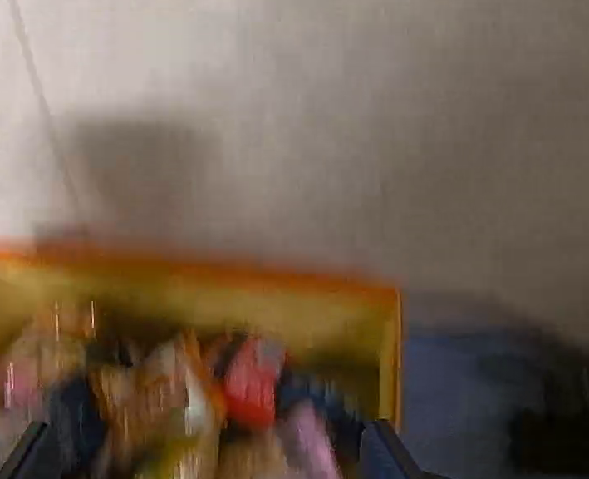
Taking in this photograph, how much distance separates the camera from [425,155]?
1.025 ft

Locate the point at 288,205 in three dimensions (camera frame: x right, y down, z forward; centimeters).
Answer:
(-0.4, -2.3, 35.8)

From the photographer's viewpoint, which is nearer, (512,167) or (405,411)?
(512,167)

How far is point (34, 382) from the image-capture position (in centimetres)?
29.7

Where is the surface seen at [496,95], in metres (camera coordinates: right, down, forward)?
(0.119, -0.085, 0.276)

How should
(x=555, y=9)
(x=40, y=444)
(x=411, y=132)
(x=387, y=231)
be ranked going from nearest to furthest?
(x=40, y=444) < (x=555, y=9) < (x=411, y=132) < (x=387, y=231)

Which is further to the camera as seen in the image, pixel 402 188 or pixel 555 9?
pixel 402 188

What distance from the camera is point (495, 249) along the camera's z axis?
0.347 metres

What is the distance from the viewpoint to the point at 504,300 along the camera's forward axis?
0.377 meters

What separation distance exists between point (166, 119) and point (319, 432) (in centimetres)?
22.2

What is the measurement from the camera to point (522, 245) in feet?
1.118

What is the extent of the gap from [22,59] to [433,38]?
26.7 cm

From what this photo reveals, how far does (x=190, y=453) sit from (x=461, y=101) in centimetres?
26.3

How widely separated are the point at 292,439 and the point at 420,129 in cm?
20.1

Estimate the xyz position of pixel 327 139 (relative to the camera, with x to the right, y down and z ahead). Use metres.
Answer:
(0.022, -0.063, 0.318)

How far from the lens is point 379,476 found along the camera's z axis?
10.4cm

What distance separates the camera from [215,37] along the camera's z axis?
28.4 cm

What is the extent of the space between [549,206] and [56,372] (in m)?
0.345

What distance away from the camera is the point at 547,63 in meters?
0.255

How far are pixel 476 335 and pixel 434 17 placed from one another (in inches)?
9.99

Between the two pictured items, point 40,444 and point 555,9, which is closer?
point 40,444

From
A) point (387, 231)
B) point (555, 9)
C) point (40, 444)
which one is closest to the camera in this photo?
point (40, 444)

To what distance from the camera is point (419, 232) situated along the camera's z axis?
0.351 m
